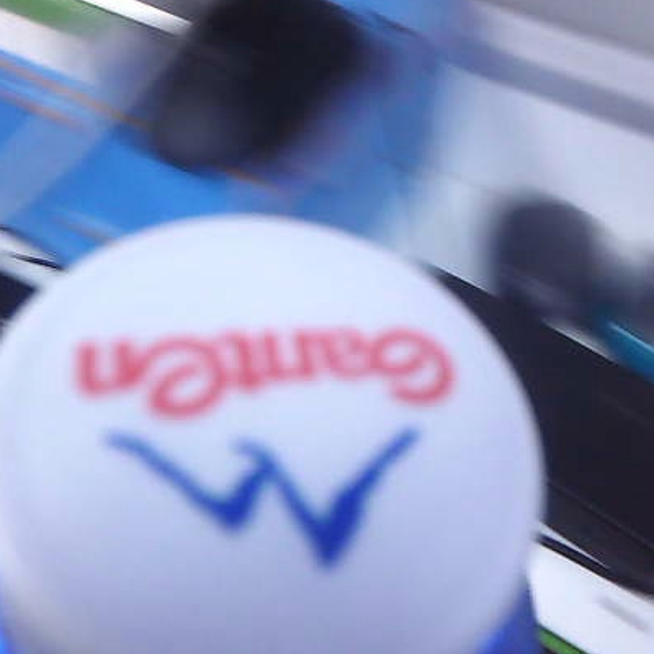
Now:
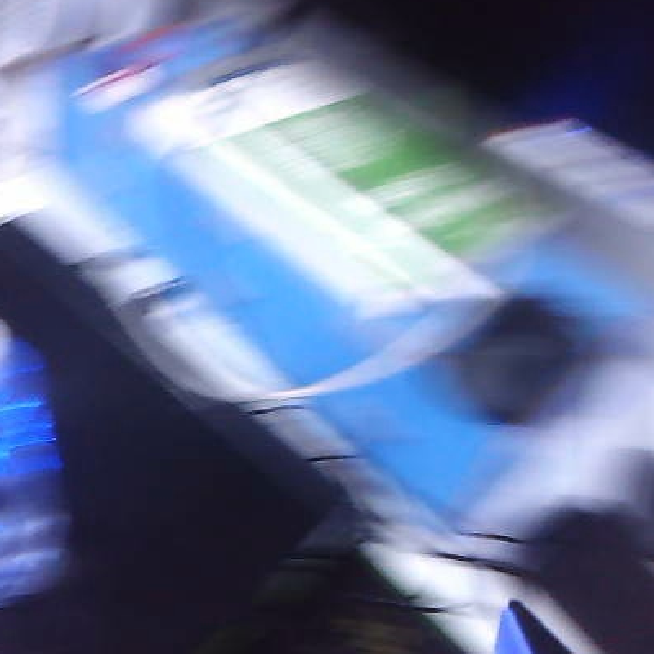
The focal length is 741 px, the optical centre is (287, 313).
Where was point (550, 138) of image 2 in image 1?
out of view
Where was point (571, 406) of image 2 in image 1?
[350, 147]
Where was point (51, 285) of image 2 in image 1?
out of view
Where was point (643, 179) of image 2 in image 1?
out of view
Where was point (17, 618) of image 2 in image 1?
out of view
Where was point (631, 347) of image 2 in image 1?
[434, 61]
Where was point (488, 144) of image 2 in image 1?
out of view
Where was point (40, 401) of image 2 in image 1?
out of view
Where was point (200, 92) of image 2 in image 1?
out of view
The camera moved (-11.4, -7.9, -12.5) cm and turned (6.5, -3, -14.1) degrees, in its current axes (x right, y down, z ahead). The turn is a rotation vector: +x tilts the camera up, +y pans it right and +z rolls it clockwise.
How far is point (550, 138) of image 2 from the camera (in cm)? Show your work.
Same point in image 1: out of view, so can't triangulate
Depth ≈ 45.4 cm
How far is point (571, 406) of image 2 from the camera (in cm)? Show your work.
Same point in image 1: (350, 147)
Lens distortion: small
Corrected for the turn = (350, 147) rotated by (-6.5, 3, 14.1) degrees = (416, 257)
Disparity in x = 416 − 571 = -155 px
Pixels from centre = 416 − 287 = 129 px
Depth = (focal length × move right − pixels from centre × move ahead) ÷ disparity = (741 × (-11.4) − 129 × (-12.5)) ÷ (-155) = (-8447.4 − (-1612.5)) ÷ (-155) = -6834.9 ÷ (-155) = 44.1 cm
